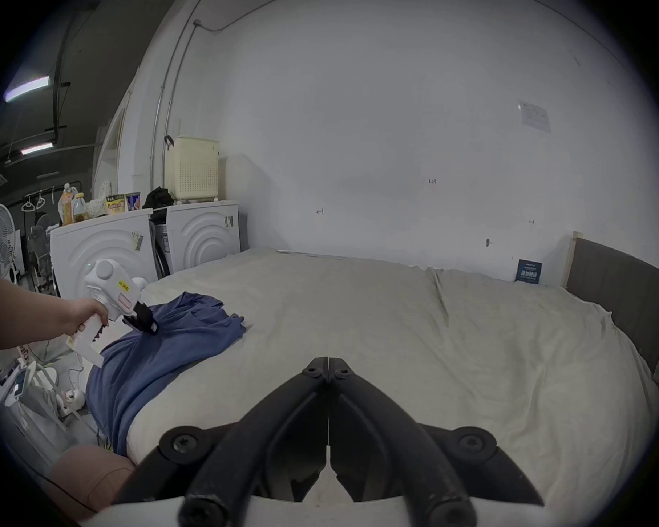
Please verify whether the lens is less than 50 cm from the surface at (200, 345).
yes
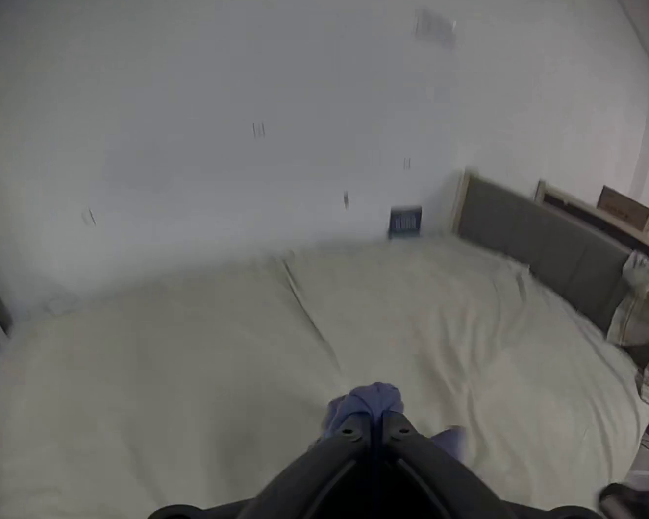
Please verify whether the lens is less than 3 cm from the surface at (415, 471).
no
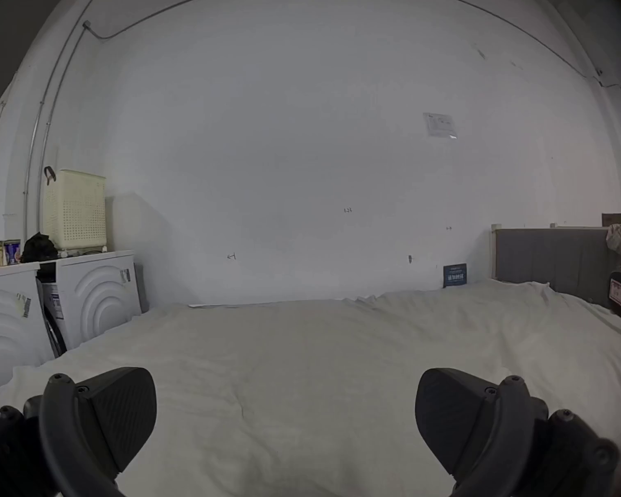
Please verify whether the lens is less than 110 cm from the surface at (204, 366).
yes
